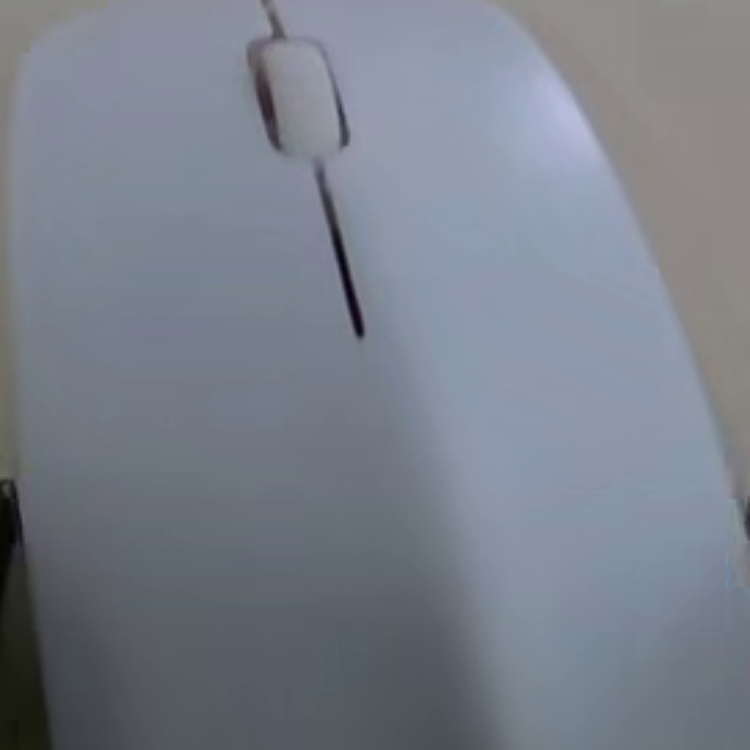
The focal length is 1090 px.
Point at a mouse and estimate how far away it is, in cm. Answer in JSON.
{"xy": [414, 685], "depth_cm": 7.1}
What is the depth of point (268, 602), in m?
0.075
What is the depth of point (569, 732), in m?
0.071
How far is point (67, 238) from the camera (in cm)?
9.2
